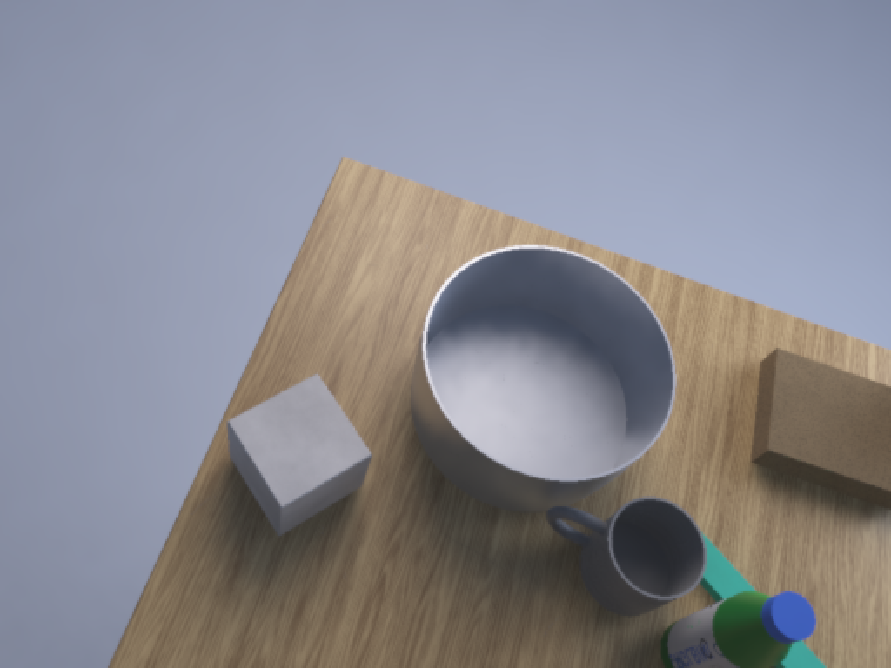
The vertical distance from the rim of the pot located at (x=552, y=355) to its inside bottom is 0.090 m.
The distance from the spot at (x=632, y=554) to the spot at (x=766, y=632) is 0.159 m.
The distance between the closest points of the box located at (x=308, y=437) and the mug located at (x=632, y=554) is 0.143 m.
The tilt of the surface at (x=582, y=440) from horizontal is 0°.
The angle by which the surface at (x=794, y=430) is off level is 0°.
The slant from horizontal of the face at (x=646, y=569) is 0°.
